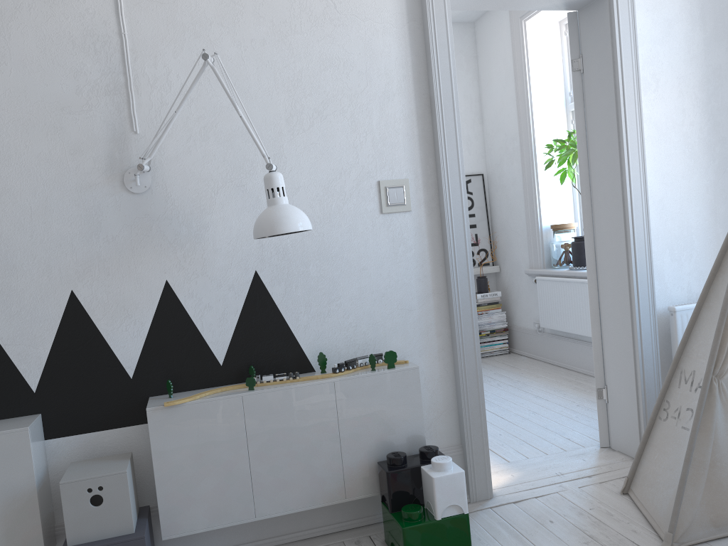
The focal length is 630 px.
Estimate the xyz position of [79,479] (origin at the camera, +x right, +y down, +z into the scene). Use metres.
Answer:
(-0.89, 0.63, 1.97)

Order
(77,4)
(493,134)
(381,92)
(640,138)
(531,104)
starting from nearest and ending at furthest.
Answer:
(77,4)
(381,92)
(640,138)
(531,104)
(493,134)

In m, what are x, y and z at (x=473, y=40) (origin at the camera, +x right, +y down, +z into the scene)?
(0.98, -2.11, 5.60)

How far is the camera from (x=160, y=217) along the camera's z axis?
2.25 meters

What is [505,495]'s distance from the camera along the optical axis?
8.56ft

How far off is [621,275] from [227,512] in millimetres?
1915

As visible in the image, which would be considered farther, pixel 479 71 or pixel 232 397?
pixel 479 71

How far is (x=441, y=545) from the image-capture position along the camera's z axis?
212 centimetres

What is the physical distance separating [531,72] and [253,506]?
3927 mm

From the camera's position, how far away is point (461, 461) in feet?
8.46

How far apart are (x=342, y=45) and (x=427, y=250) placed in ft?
2.82

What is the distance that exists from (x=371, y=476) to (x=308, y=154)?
4.01 feet

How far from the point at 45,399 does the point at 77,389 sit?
11 centimetres

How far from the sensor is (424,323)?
2.54m

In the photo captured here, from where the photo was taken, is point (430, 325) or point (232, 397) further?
point (430, 325)

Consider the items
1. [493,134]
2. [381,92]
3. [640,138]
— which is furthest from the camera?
[493,134]

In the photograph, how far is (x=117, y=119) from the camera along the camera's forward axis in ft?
7.23

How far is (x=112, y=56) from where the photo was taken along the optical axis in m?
2.19

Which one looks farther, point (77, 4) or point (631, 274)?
point (631, 274)

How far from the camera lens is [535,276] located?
197 inches

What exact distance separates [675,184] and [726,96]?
49 centimetres

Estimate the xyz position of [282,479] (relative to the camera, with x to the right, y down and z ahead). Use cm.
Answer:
(-29, 71, 223)

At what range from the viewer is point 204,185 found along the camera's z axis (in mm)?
2291
